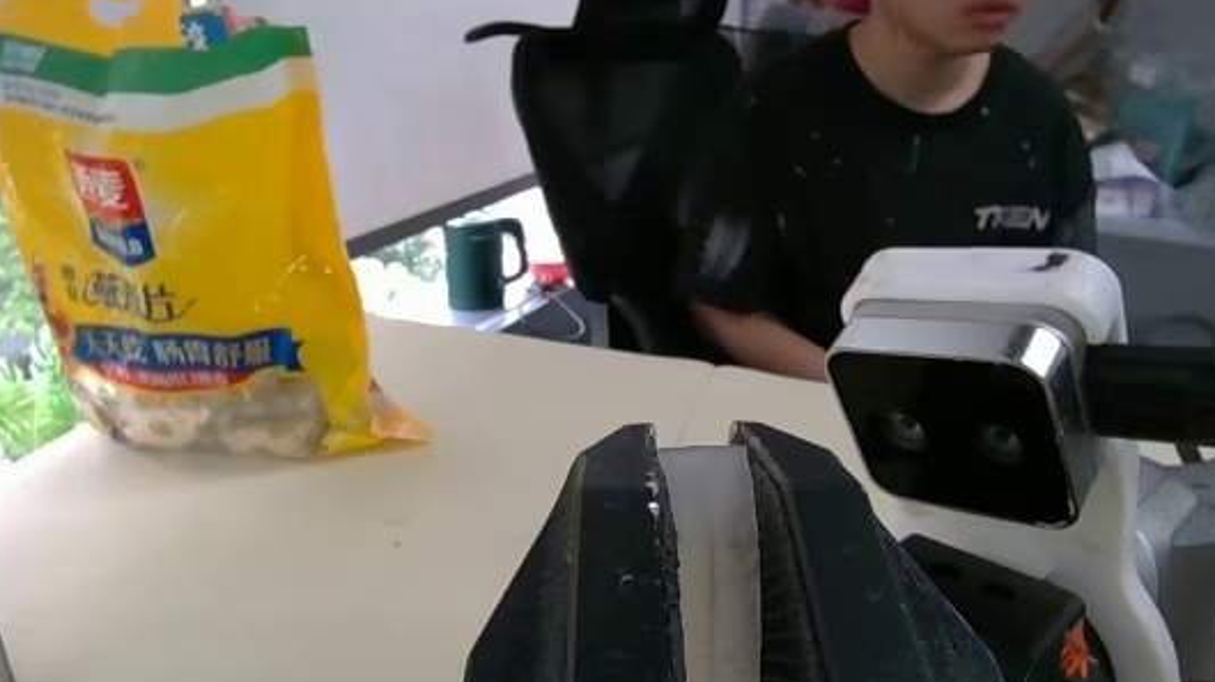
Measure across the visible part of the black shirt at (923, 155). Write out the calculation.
Actual size: about 43.9 cm
Edge pixels: (687, 240), (1066, 105)
Size in pixels = sqrt((1066 - 687)^2 + (240 - 105)^2) = 402 px
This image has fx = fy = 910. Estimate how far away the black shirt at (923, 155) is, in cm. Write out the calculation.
Distance from the camera = focal length * actual size / size in pixels = 910 * 43.9 / 402 = 99.4 cm
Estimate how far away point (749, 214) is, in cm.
102.5
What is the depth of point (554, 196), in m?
1.07
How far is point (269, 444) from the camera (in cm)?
54.8
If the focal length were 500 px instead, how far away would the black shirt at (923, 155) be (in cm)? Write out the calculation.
Distance from the camera = focal length * actual size / size in pixels = 500 * 43.9 / 402 = 54.6 cm
